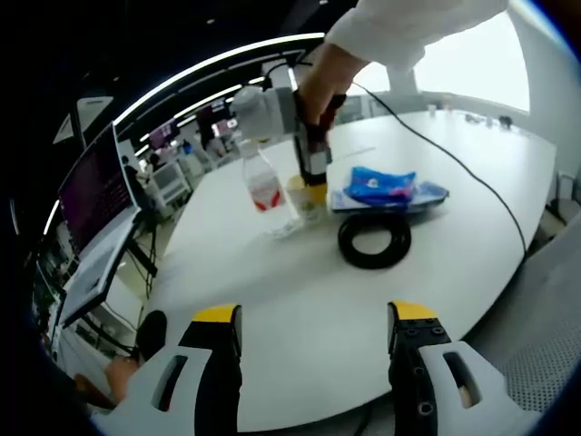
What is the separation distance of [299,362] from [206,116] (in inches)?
142.68

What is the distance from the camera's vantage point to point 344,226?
11.83 inches

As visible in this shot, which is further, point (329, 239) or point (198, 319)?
point (329, 239)

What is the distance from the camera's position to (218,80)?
12.481 feet

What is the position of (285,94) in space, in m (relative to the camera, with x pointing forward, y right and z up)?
(0.193, -0.029, 0.154)

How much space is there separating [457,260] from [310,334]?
21.7 cm

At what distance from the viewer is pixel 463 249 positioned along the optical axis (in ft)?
0.70

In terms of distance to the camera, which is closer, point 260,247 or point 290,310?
point 290,310

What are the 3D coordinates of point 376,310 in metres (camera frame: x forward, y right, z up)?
(0.195, 0.076, -0.099)

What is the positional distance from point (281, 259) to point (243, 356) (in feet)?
0.53

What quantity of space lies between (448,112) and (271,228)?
1.78 meters

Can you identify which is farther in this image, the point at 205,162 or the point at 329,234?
the point at 205,162

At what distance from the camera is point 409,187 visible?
11.68 inches

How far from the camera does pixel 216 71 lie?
338.7cm

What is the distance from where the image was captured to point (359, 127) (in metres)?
0.96

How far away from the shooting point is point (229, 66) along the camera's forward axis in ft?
11.36

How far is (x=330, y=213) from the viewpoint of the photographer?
366mm
